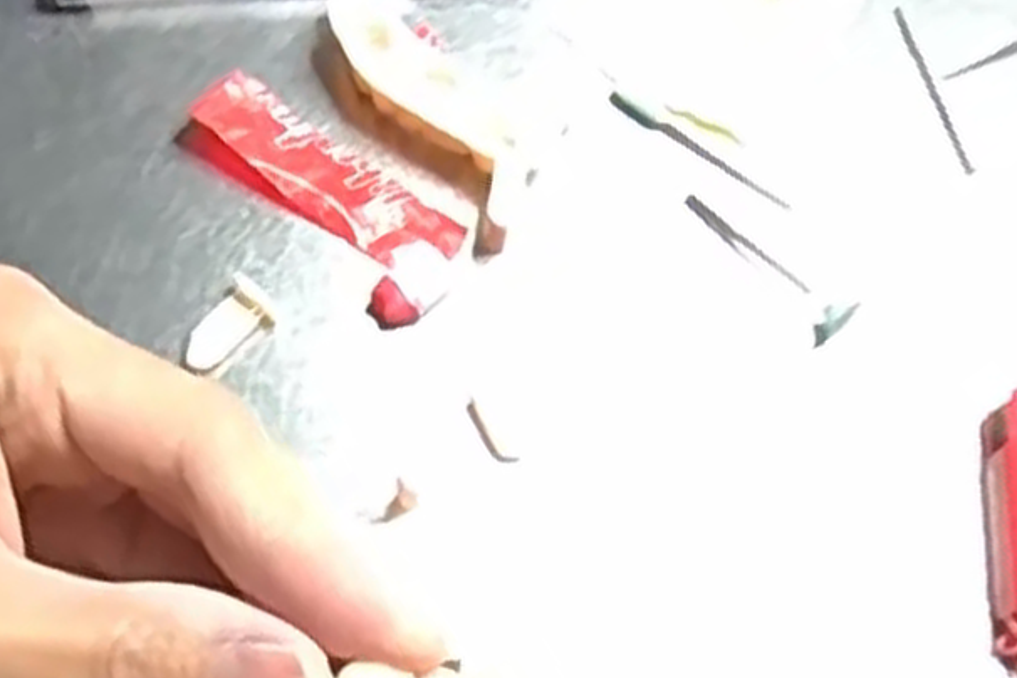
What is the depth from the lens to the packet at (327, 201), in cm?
27.2
